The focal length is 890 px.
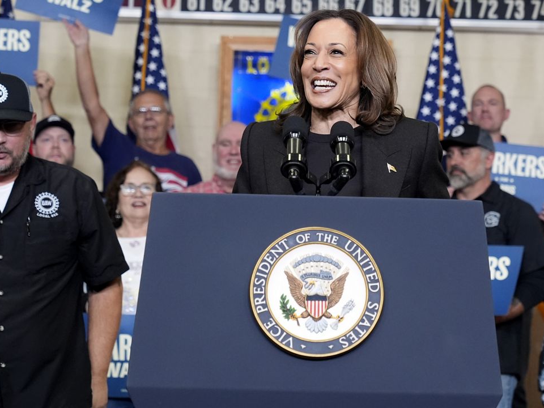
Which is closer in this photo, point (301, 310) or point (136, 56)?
point (301, 310)

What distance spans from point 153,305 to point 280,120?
79 cm

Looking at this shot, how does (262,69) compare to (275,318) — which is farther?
(262,69)

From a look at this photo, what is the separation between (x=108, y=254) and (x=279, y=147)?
0.96 m

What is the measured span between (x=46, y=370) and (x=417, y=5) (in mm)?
5046

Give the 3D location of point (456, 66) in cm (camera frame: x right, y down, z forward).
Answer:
(134, -100, 648)

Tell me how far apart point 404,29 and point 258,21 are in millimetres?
1153

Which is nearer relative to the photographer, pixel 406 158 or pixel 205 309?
pixel 205 309

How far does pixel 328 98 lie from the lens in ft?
6.87

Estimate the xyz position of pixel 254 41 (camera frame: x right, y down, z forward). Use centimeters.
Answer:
(-13, -126, 690)

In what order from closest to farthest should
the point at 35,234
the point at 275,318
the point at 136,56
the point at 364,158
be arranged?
the point at 275,318 → the point at 364,158 → the point at 35,234 → the point at 136,56

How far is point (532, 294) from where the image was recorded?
4.36 m

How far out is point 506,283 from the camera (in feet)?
13.6

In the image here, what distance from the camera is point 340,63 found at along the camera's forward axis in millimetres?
2103

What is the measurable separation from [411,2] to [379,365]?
5.77m

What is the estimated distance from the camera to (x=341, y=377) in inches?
59.3

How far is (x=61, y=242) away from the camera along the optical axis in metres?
2.75

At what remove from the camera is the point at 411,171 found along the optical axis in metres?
2.10

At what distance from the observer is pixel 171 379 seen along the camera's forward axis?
1498 mm

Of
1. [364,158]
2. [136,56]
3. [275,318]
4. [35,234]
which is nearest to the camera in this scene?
[275,318]

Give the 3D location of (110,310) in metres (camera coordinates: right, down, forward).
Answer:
(-0.53, 0.35, 2.93)

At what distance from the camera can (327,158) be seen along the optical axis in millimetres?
2136

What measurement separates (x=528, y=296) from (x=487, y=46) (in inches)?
126
